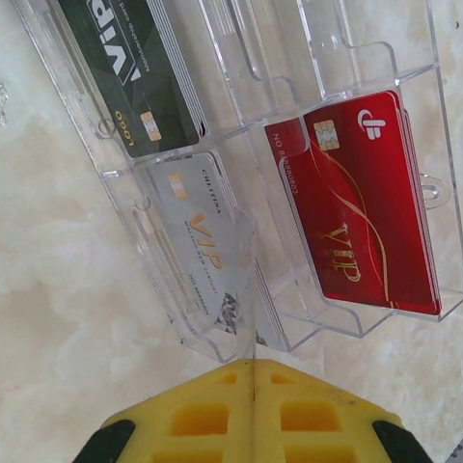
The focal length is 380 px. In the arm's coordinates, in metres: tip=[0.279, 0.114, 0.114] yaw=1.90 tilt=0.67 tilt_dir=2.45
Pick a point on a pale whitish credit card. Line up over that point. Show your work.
Pale whitish credit card: at (204, 241)
Spot straight below the gripper: (129, 288)
Gap right in the picture: about 0.023 m
Gap up in the picture: about 0.025 m
Picture right, in the arm's axes = (cos(yaw), sin(yaw)) = (cos(1.90), sin(1.90)) = (-0.323, 0.946)
Picture up, in the arm's axes = (-sin(yaw), cos(yaw)) = (-0.946, -0.323)
Move = gap right * picture right + gap up * picture up = 0.023 * (-0.323, 0.946) + 0.025 * (-0.946, -0.323) = (-0.031, 0.014) m
Goal = tip + move = (0.279, 0.114) + (-0.031, 0.014) = (0.248, 0.128) m
Length of the move = sqrt((-0.031)^2 + 0.014^2) = 0.034 m
Lined up before the move (within 0.02 m)? 0.034 >= 0.02, so no
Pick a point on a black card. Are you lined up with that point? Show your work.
Black card: at (137, 87)
Spot straight below the gripper: (129, 288)
Gap right in the picture: about -0.004 m
Gap up in the picture: about 0.085 m
Picture right, in the arm's axes = (cos(yaw), sin(yaw)) = (cos(1.90), sin(1.90)) = (-0.323, 0.946)
Picture up, in the arm's axes = (-sin(yaw), cos(yaw)) = (-0.946, -0.323)
Move = gap right * picture right + gap up * picture up = -0.004 * (-0.323, 0.946) + 0.085 * (-0.946, -0.323) = (-0.079, -0.031) m
Goal = tip + move = (0.279, 0.114) + (-0.079, -0.031) = (0.200, 0.083) m
Length of the move = sqrt((-0.079)^2 + (-0.031)^2) = 0.085 m
Lined up (within 0.02 m)? 0.085 >= 0.02, so no
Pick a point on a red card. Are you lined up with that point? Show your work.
Red card: at (368, 212)
Spot straight below the gripper: (129, 288)
Gap right in the picture: about 0.069 m
Gap up in the picture: about 0.038 m
Picture right, in the arm's axes = (cos(yaw), sin(yaw)) = (cos(1.90), sin(1.90)) = (-0.323, 0.946)
Picture up, in the arm's axes = (-sin(yaw), cos(yaw)) = (-0.946, -0.323)
Move = gap right * picture right + gap up * picture up = 0.069 * (-0.323, 0.946) + 0.038 * (-0.946, -0.323) = (-0.058, 0.053) m
Goal = tip + move = (0.279, 0.114) + (-0.058, 0.053) = (0.221, 0.167) m
Length of the move = sqrt((-0.058)^2 + 0.053^2) = 0.079 m
Lined up (within 0.02 m)? 0.079 >= 0.02, so no
